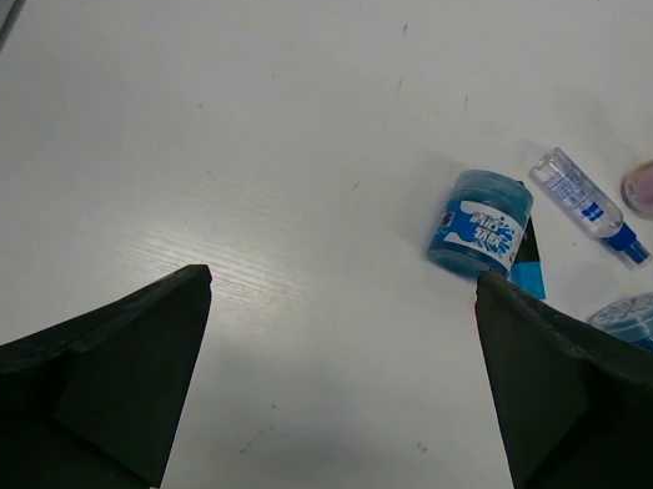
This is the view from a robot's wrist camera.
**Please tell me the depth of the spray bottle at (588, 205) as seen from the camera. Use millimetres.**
421

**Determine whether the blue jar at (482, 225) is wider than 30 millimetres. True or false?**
True

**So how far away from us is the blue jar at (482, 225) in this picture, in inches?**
14.1

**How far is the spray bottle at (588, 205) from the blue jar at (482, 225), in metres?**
0.127

